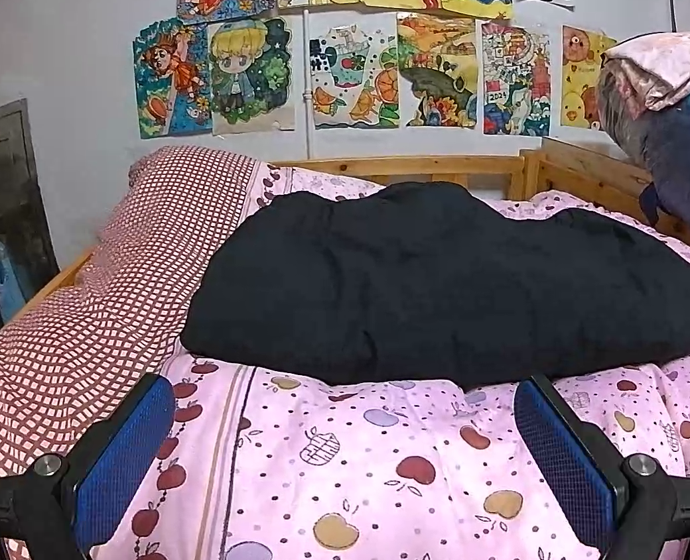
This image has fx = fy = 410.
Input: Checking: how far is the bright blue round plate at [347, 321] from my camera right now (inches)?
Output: I don't see a bright blue round plate.
Input: Tell me the distance between the camera and the large black garment at [438, 283]. [inches]
Output: 12.1 in.
Input: What's the distance from my viewpoint to the pink apple-print quilt at [351, 496] (inches)?
Output: I'd say 7.0 in.
Input: Point to the red-checked sheet.
Output: [86, 329]
